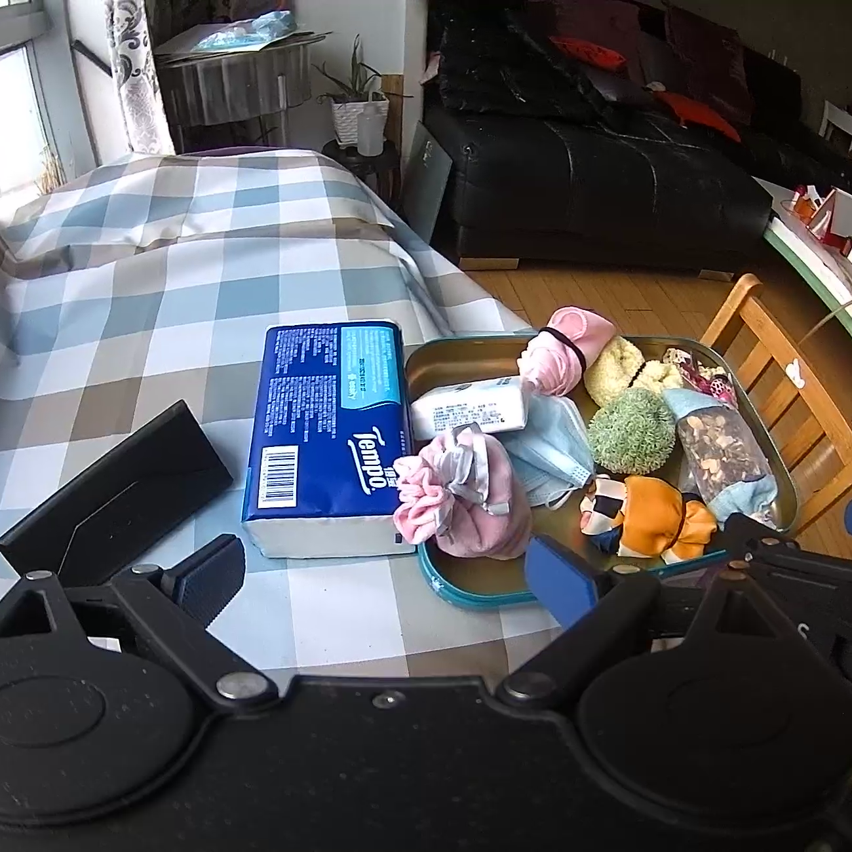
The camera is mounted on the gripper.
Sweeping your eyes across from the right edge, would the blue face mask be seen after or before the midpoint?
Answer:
Before
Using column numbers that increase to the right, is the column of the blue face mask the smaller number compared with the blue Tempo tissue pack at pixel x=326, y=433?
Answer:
No
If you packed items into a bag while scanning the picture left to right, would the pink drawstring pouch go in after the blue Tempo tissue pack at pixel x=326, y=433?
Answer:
Yes
